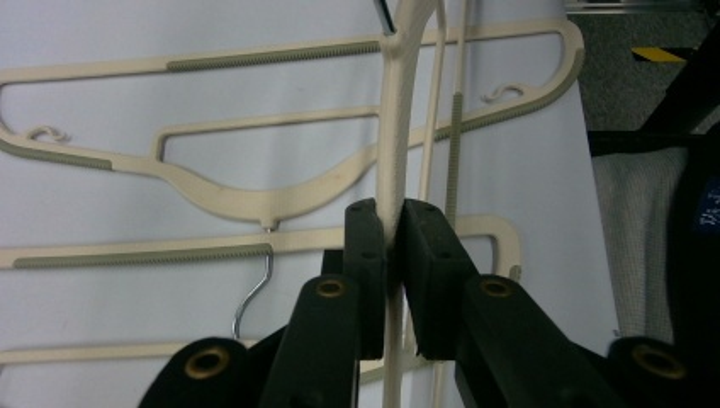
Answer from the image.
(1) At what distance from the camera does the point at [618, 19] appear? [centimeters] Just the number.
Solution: 102.5
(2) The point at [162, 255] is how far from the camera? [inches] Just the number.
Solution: 8.3
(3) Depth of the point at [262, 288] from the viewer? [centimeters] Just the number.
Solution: 20.3
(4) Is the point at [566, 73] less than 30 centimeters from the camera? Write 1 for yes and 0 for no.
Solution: 1
